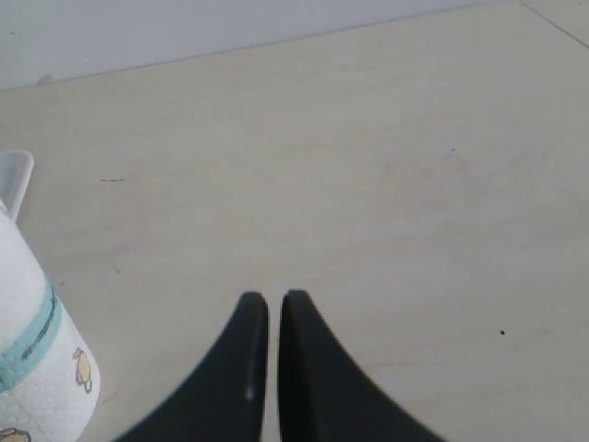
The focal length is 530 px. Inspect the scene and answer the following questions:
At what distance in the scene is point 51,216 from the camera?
0.43 metres

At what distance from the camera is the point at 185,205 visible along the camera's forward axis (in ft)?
1.39

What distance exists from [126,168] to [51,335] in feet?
0.79

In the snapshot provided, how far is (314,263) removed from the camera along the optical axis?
0.36m

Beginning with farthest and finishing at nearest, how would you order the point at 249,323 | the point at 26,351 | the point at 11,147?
the point at 11,147, the point at 26,351, the point at 249,323

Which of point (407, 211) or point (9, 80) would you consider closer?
point (407, 211)

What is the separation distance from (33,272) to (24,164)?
0.916ft

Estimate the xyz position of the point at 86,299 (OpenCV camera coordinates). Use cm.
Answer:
(-14.0, 5.2, 35.8)

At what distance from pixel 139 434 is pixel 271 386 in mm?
51

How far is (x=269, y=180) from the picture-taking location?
43.4 centimetres

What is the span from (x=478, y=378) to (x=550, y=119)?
0.27 metres

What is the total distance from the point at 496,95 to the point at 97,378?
0.41m

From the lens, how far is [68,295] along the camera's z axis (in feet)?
1.19

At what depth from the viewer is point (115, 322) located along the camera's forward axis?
33.9 cm

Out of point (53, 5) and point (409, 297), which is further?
point (53, 5)

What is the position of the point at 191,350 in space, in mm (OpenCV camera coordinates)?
(-61, 76, 316)

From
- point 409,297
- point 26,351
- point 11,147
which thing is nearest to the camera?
point 26,351

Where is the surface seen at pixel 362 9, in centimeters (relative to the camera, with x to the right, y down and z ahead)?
(8.3, -25.8, 63.9)

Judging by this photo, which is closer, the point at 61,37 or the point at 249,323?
the point at 249,323

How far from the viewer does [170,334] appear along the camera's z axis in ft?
1.07

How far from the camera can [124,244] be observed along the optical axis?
0.40 m

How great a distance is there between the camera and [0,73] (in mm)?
619

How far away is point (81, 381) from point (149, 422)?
241 millimetres
